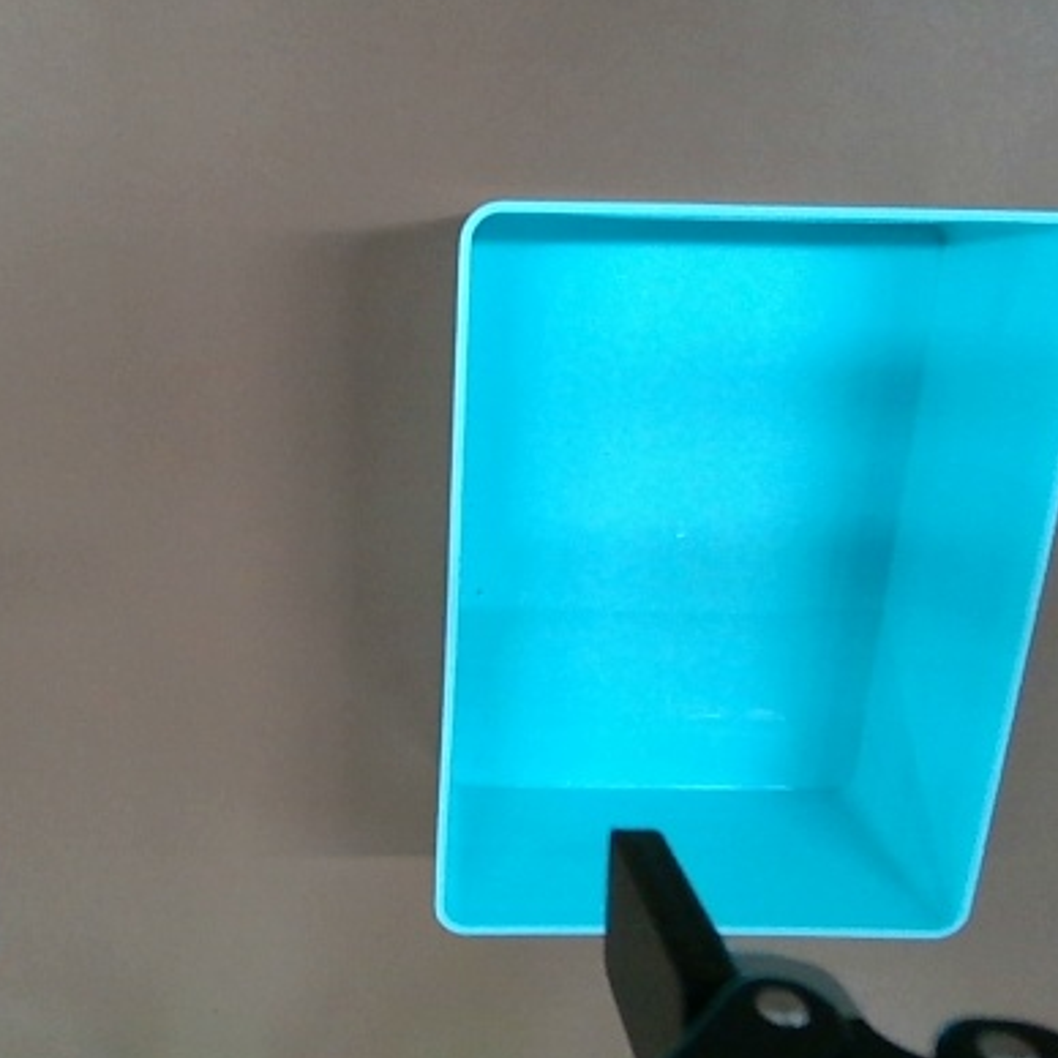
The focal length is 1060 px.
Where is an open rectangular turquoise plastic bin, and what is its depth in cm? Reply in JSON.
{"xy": [1026, 598], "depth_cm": 42.2}
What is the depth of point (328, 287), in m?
0.485
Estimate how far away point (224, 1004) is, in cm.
60.1
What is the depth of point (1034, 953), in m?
0.587
